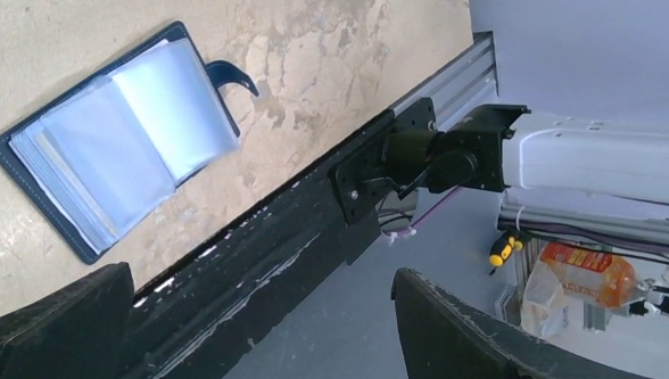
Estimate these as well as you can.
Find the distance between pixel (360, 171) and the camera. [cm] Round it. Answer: Approximately 53 cm.
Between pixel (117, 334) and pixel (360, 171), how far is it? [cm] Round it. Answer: That's roughly 41 cm.
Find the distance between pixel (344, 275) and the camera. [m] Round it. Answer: Pixel (344, 275) sits about 0.54 m away.
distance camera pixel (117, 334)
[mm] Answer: That's 129 mm.
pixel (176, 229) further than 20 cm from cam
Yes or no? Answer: yes
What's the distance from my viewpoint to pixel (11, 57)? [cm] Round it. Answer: Roughly 27 cm.
